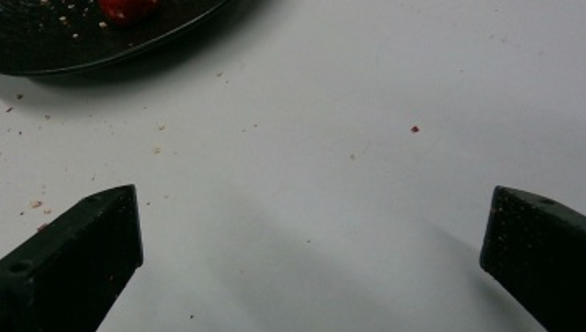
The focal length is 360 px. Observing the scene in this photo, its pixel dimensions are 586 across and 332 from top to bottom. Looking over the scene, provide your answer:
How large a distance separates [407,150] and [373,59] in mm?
53

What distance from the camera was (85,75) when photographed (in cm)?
19.3

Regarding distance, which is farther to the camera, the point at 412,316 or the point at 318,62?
the point at 318,62

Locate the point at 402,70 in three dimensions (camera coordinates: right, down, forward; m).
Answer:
(0.048, -0.041, 0.156)

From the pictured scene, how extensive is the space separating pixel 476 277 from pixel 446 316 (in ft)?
0.049

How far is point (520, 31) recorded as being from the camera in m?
0.158

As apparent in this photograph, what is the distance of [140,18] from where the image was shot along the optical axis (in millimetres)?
193

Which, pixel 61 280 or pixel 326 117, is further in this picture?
pixel 326 117

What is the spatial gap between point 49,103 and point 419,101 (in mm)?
186

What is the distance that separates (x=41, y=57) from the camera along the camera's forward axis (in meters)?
0.178

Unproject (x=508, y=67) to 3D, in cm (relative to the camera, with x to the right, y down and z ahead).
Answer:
(8.8, -4.0, 14.7)

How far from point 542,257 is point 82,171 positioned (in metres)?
0.165

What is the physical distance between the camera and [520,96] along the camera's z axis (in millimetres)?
138

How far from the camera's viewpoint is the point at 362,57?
0.165m

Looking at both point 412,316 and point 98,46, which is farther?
point 98,46

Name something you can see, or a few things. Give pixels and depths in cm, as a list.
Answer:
- plate [31,46]: 19.2 cm

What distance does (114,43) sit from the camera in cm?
17.9

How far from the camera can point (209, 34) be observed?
0.196 m
